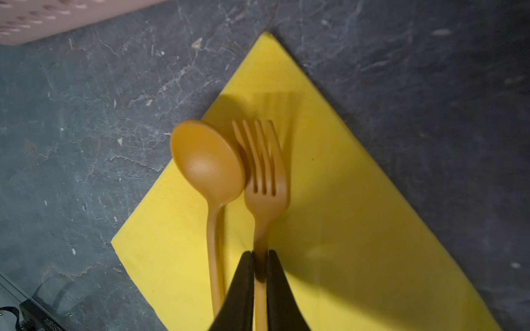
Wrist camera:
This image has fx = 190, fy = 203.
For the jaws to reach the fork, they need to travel zero centimetres right, four centimetres up and one centimetre forward.
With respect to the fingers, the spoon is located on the left.
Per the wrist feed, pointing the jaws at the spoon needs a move up.
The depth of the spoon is nine centimetres.
